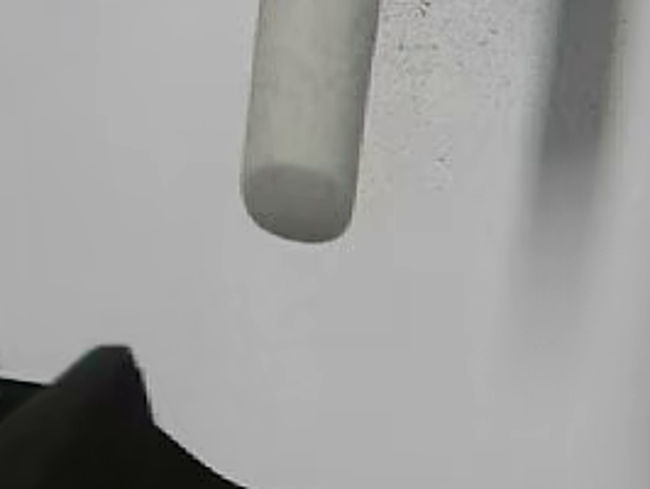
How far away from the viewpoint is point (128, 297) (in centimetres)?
36.2

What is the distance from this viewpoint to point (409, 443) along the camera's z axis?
0.351 meters

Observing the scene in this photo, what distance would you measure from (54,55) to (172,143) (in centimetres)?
4.2

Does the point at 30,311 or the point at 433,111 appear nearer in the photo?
the point at 433,111

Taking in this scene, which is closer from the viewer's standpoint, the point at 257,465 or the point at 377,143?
the point at 377,143

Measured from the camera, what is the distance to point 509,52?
0.323 m

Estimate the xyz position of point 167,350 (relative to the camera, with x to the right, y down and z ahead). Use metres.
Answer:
(-0.045, 0.031, 0.362)

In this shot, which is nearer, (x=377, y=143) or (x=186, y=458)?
(x=377, y=143)

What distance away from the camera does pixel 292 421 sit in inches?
14.09

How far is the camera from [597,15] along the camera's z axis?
0.316 m

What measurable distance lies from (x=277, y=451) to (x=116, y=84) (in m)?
0.116

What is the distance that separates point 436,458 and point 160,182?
0.113 meters

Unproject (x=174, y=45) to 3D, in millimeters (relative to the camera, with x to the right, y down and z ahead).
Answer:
(-42, -56, 345)

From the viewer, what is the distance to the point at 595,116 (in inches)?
12.62

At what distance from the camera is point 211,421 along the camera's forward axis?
36.4 cm

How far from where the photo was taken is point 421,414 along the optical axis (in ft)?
1.143

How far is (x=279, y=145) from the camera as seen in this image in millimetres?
190

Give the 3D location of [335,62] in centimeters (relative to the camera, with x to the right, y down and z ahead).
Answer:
(0.2, -2.9, 18.9)

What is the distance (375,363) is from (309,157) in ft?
0.548

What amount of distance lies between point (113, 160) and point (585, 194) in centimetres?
13.6

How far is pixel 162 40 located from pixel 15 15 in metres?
0.043
